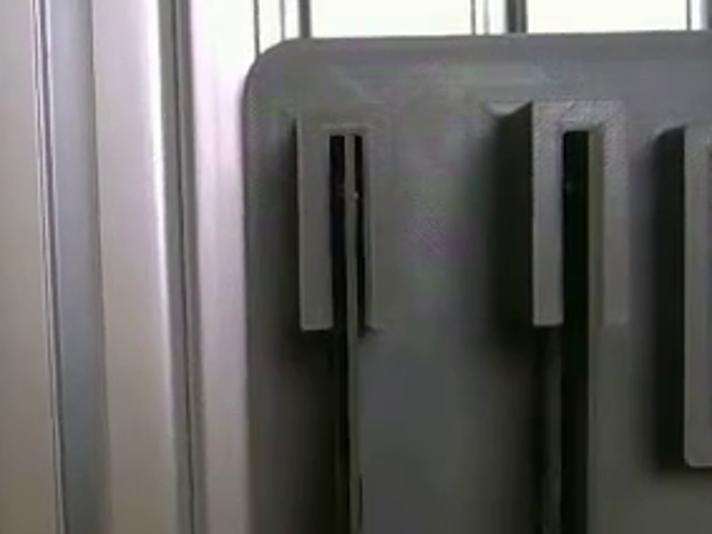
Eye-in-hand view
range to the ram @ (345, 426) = 17 centimeters
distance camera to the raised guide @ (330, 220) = 16 centimeters
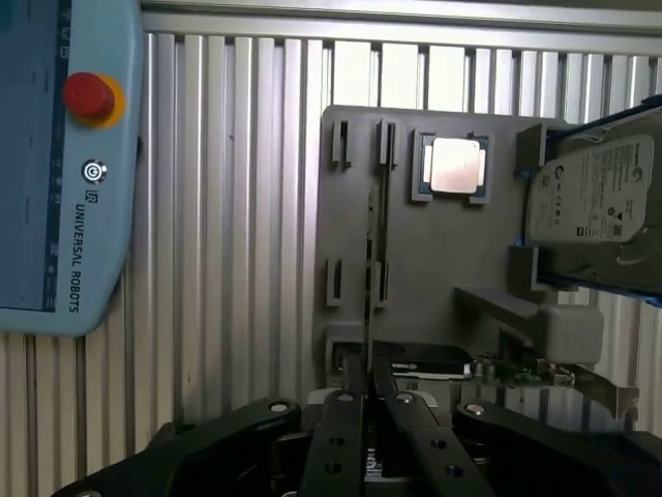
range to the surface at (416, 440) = 8 centimeters
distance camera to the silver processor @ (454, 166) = 32 centimeters
